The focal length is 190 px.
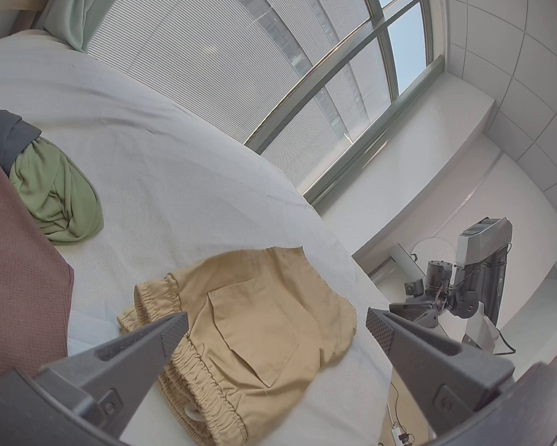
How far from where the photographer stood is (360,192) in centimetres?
208.3

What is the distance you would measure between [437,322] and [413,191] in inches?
78.48

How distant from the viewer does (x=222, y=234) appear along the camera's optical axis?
35.9 centimetres

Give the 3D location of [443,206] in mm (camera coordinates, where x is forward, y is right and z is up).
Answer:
(2098, 2246, 214)

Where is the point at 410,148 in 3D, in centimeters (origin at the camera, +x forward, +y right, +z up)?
(180.8, 149.4, 83.0)

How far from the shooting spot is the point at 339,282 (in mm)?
635

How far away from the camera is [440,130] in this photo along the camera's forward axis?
5.343ft

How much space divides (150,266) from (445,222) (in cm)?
304.4

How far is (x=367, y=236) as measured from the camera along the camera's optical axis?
2.006m

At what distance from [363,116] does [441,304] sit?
2159 millimetres

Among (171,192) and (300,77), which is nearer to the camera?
(171,192)

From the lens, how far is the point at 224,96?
1.106m

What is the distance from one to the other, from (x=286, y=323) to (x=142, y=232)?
25.3cm

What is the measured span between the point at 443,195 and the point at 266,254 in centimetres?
288.9

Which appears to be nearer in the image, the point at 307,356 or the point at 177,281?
the point at 177,281

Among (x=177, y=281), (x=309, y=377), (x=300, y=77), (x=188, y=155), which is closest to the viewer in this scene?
(x=177, y=281)

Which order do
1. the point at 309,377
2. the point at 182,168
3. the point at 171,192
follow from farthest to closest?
the point at 182,168 → the point at 171,192 → the point at 309,377

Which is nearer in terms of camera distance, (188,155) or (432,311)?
(432,311)

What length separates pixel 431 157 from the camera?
169.0cm

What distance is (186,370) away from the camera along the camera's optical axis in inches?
4.37

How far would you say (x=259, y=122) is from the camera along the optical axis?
1.408 metres

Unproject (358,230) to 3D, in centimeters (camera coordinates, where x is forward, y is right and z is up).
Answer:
(206.0, 90.2, -8.7)

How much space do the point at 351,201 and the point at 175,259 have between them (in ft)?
7.048
